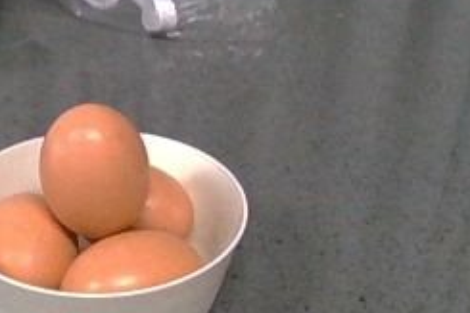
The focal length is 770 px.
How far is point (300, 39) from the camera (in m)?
0.60
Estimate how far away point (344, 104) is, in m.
0.49
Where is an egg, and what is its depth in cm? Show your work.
Position in the image: (93, 152)
Edge pixels: (94, 104), (94, 239)
Size in the image = 239 - 104 = 135 px
Physical size ≈ 5.2 cm
Distance from the camera = focal length × physical size / size in the image = 770 × 5.2 / 135 = 29.7 cm
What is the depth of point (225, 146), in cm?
44.4
